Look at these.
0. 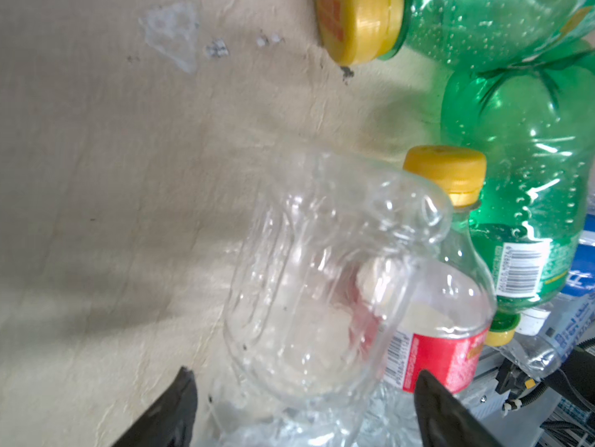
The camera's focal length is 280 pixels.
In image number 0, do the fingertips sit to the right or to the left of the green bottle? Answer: Left
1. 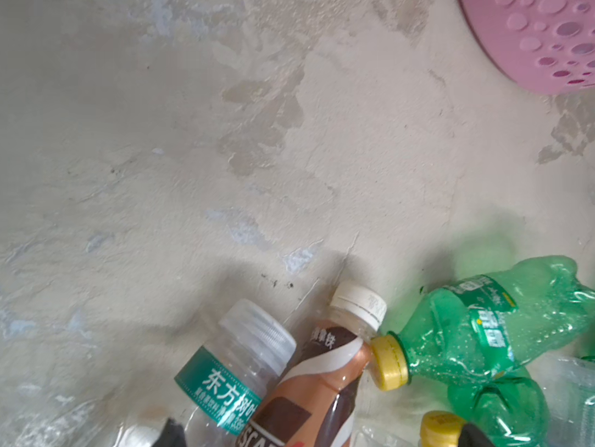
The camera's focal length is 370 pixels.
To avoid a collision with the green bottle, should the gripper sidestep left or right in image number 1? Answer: Left
